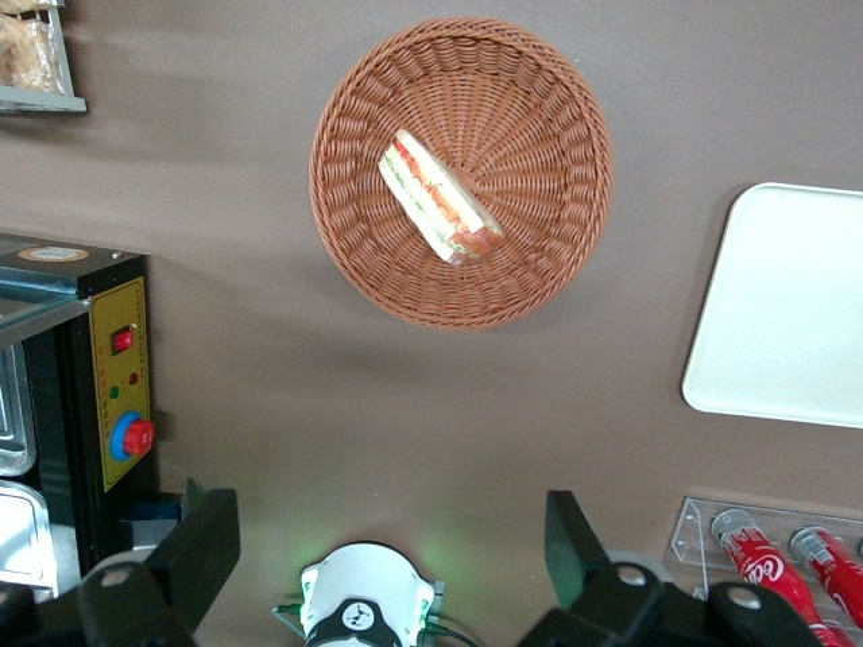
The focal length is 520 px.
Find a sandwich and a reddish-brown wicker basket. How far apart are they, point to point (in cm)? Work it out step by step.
Sandwich: at (438, 198), depth ≈ 46.9 cm
Reddish-brown wicker basket: at (351, 258), depth ≈ 54.6 cm
Gap across the image ≈ 10.0 cm
Depth gap = 54.6 − 46.9 = 7.7 cm
Distance = √(gap across the image² + depth gap²) = √(10.0² + 7.7²) = 12.6 cm
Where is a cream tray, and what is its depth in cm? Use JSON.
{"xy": [789, 310], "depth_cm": 58.3}
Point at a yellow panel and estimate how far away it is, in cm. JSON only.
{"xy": [116, 384], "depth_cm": 57.0}
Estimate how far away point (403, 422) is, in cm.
65.8
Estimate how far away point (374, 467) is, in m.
0.682
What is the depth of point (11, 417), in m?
0.544
